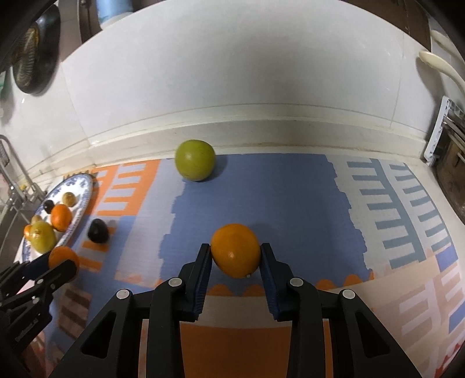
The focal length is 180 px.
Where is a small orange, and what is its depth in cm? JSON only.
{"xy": [234, 247], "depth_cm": 10.5}
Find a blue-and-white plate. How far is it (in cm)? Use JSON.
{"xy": [81, 192], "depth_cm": 21.9}
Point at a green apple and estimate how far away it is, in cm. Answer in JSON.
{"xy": [194, 158], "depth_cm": 18.5}
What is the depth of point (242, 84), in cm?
20.6
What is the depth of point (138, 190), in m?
0.215
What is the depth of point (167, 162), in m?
0.245
